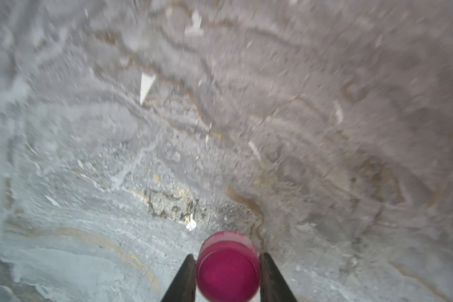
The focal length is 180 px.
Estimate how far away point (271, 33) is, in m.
0.11
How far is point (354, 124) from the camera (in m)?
0.11
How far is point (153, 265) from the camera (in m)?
0.13
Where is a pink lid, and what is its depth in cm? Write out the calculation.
Position in the image: (227, 265)
Edge pixels: (196, 269), (258, 269)
Size in the image = 258 − 196 = 62 px
Actual size ≈ 2.9 cm
Depth = focal length × actual size ÷ size in the image = 180 × 2.9 ÷ 62 = 8.4 cm
